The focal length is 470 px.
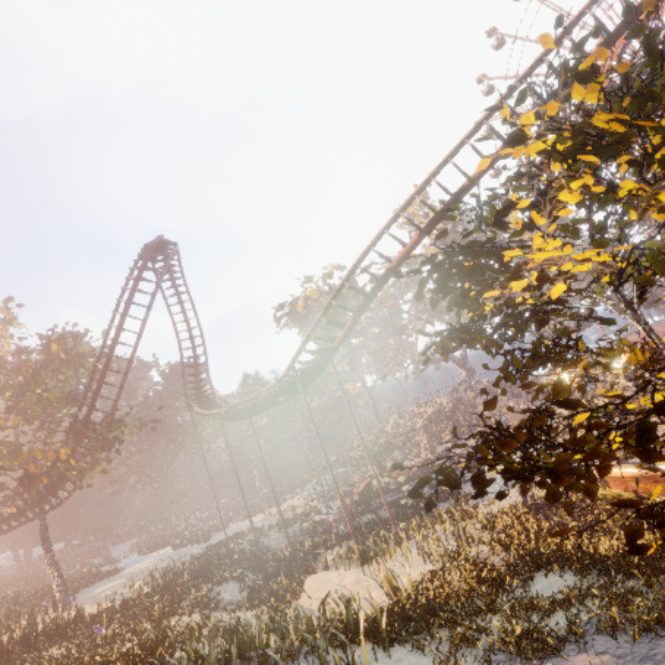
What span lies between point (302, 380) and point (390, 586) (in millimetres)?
11453

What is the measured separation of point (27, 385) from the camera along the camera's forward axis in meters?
32.6

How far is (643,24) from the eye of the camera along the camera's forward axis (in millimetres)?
4716

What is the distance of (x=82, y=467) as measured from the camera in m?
32.4

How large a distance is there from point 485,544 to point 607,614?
262 inches

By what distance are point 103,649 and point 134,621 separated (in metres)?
5.05

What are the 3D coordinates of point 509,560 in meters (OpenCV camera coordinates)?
(5.29, 6.83, 15.17)

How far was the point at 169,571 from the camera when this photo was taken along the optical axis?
27.7m

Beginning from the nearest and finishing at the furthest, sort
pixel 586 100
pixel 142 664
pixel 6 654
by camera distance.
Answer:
pixel 586 100 < pixel 142 664 < pixel 6 654

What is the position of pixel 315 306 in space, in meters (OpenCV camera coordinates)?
(-2.47, -3.71, 62.46)

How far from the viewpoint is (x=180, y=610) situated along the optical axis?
67.9 ft

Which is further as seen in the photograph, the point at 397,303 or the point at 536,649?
the point at 397,303

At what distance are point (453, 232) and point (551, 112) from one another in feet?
224

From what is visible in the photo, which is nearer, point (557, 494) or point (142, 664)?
point (557, 494)

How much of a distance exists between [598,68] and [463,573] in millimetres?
14295

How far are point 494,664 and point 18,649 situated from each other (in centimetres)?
2165

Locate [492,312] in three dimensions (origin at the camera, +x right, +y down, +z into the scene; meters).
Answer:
(2.30, -0.32, 6.95)

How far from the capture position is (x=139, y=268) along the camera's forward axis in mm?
29789

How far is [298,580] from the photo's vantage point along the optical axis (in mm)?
22380

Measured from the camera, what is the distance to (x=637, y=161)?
188 inches

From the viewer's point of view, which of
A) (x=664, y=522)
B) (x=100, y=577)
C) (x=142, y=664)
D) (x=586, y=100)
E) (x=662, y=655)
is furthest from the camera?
(x=100, y=577)

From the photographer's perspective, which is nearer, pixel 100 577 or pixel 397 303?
pixel 100 577

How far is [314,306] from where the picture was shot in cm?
6238
